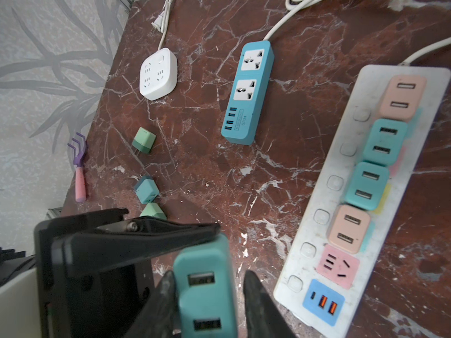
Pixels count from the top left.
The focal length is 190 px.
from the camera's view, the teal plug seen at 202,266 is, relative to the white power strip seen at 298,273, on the left.
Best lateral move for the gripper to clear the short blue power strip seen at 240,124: left.
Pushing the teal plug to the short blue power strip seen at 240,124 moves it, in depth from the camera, farther
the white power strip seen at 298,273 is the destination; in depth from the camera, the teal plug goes farther
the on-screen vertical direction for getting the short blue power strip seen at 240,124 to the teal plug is down
